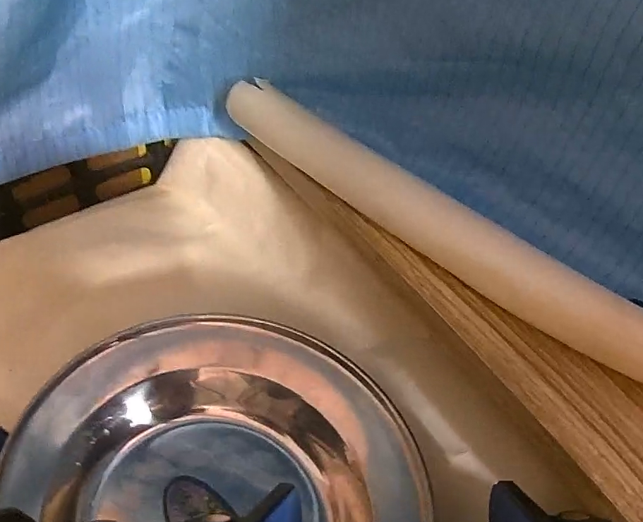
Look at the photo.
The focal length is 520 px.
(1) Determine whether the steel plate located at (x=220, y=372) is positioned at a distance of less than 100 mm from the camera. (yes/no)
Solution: No
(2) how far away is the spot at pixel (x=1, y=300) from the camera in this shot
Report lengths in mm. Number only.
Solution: 213
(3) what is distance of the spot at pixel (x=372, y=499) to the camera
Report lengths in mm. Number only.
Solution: 159
